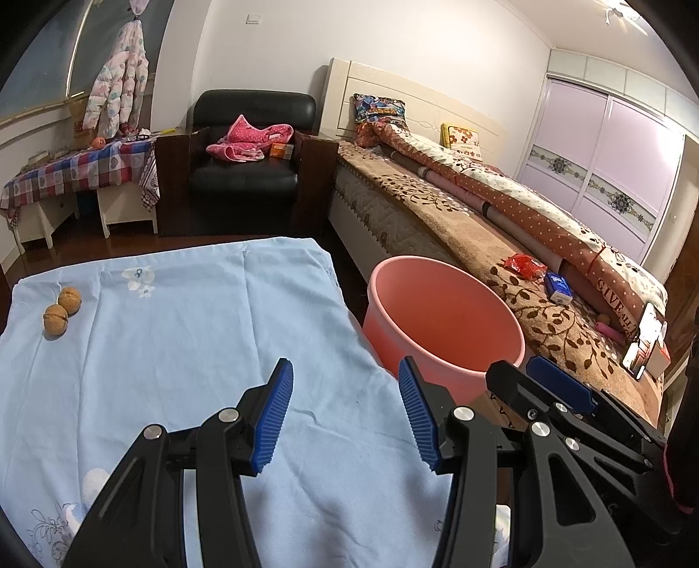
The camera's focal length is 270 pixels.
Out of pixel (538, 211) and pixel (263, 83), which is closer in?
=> pixel (538, 211)
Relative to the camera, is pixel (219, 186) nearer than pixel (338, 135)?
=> yes
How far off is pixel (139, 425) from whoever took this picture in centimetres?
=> approx. 15.5 centimeters
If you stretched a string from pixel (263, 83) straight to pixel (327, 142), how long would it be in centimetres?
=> approx. 88.1 centimeters
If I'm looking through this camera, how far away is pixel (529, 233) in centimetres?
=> approx. 61.6 centimeters
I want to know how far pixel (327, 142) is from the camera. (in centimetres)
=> approx. 115.7 centimeters
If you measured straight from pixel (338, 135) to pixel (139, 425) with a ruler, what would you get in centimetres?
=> approx. 193.8 centimeters
